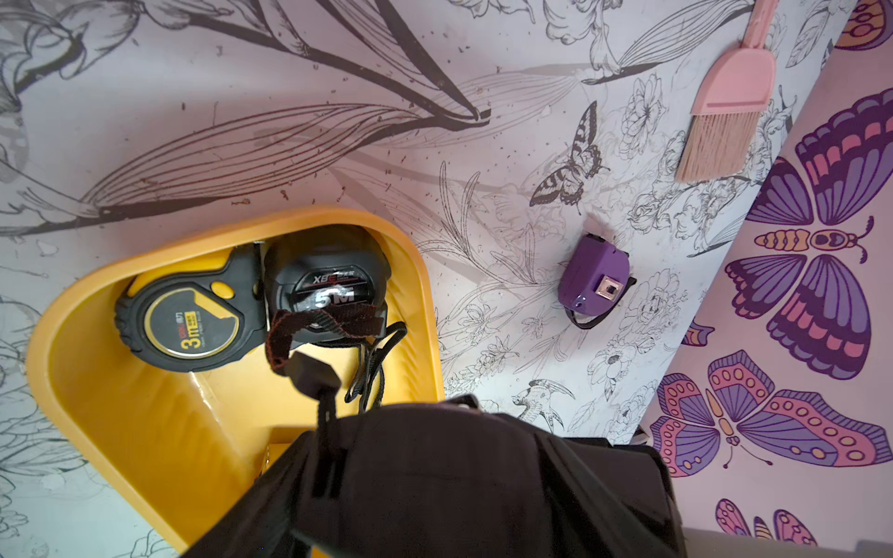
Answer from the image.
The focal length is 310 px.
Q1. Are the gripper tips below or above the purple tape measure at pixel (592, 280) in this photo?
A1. below

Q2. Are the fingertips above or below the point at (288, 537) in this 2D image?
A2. above

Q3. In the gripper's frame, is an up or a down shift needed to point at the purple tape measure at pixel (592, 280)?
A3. down

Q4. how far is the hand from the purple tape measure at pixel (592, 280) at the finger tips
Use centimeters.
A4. 25.0 centimeters

